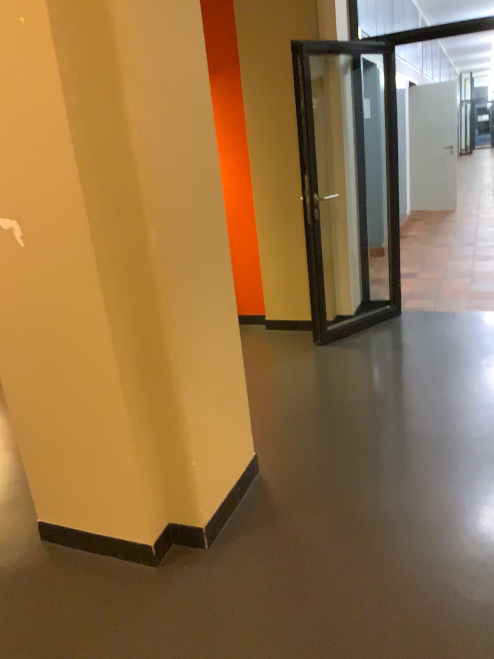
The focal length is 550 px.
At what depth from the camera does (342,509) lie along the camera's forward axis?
2207mm

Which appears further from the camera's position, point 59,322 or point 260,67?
point 260,67

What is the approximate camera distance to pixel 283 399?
10.6 feet

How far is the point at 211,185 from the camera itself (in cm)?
211

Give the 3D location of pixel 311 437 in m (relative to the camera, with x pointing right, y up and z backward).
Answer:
(0.33, -0.58, -2.77)

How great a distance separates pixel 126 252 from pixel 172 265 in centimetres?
16

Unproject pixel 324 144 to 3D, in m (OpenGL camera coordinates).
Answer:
(0.56, 1.27, -3.94)

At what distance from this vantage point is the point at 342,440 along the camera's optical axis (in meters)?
2.72

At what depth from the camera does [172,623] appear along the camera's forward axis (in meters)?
1.76

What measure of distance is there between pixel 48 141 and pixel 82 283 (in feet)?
1.40

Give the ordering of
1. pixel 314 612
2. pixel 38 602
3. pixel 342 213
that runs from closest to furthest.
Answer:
pixel 314 612
pixel 38 602
pixel 342 213

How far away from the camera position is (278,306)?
14.5 ft

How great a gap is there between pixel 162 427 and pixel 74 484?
1.40 ft

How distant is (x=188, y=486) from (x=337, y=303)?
2.58 meters

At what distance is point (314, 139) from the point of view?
388cm

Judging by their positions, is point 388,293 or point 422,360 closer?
point 422,360

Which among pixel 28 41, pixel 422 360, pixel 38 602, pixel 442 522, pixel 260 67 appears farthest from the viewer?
pixel 260 67

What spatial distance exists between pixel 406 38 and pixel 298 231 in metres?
1.53

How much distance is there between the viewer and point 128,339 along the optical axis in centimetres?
186

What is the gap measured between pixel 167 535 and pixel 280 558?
0.45 metres

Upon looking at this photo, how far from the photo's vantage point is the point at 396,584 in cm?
181

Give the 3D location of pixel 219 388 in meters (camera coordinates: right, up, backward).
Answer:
(-0.11, -0.26, -2.19)

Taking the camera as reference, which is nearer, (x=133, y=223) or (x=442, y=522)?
(x=133, y=223)
